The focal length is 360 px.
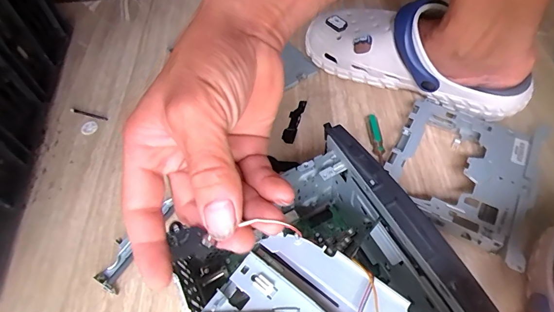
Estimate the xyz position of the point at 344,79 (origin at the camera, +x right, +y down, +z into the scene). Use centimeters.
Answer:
(9.3, -10.5, 49.7)

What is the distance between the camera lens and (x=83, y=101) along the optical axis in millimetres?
507

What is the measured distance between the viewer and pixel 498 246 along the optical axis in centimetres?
33.7

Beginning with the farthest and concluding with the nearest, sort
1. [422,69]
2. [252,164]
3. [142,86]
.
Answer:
[142,86] → [422,69] → [252,164]

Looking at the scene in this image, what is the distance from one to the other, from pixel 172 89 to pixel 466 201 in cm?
31.1

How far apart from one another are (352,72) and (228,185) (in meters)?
0.349

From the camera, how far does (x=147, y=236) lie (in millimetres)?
200

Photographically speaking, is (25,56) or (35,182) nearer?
(35,182)

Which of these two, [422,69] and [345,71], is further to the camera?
[345,71]

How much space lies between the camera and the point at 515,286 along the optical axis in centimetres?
33.5

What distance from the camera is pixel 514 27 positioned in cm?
34.1

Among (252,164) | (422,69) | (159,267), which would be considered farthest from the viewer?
(422,69)

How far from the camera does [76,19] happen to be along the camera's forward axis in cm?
61.7

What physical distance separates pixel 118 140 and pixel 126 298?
20.4 centimetres

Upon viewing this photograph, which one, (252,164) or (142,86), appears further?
(142,86)

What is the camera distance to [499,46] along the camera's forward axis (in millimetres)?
365

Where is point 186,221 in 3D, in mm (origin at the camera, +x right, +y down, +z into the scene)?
(-53, 38, 209)

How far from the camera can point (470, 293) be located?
0.219 metres

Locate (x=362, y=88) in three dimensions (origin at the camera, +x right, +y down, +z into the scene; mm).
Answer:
(116, -92, 487)

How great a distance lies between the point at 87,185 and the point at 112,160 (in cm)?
4.1

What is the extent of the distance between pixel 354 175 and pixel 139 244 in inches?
6.59

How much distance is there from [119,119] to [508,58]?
0.474 m

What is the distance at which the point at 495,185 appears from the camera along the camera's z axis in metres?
0.364
